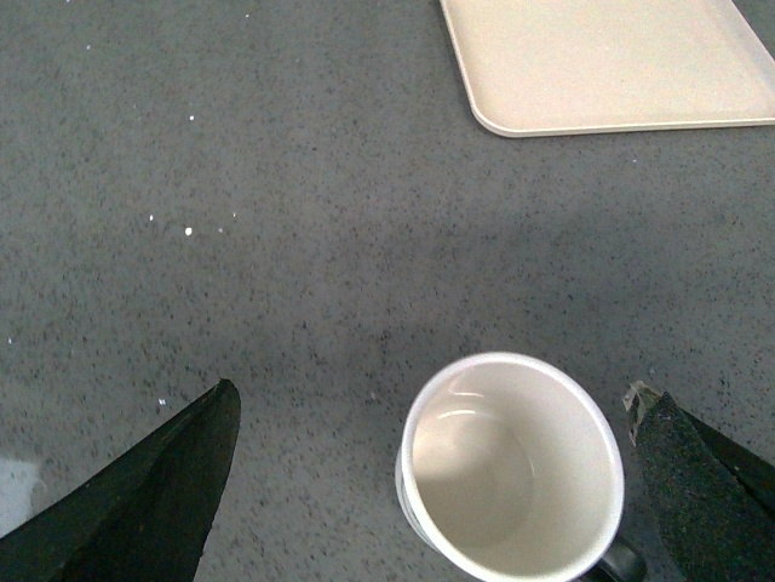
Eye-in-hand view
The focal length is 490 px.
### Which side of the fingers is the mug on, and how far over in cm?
Around 6.0 centimeters right.

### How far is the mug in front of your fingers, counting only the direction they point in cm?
10.4 centimeters or so.

